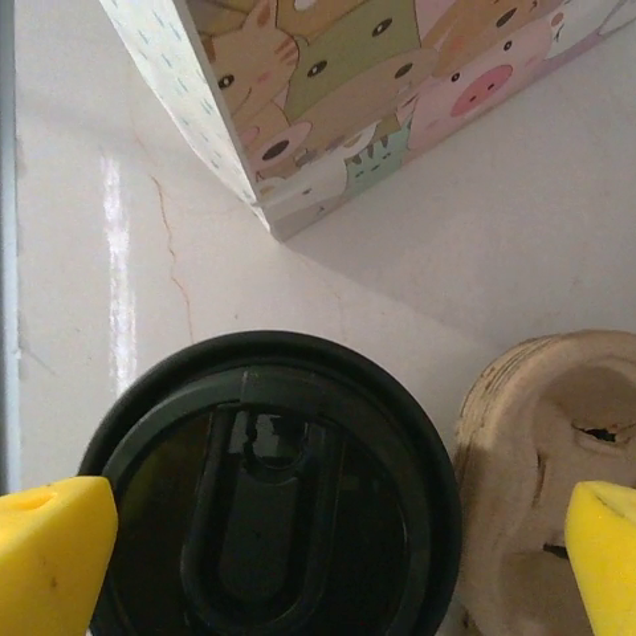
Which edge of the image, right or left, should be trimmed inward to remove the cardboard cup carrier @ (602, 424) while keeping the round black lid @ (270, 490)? right
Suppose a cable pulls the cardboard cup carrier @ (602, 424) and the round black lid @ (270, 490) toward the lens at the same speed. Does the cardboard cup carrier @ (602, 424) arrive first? no
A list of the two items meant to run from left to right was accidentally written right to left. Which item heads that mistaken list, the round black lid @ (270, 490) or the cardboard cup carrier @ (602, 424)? the cardboard cup carrier
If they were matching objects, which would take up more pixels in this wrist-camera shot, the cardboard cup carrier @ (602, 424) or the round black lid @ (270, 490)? the round black lid
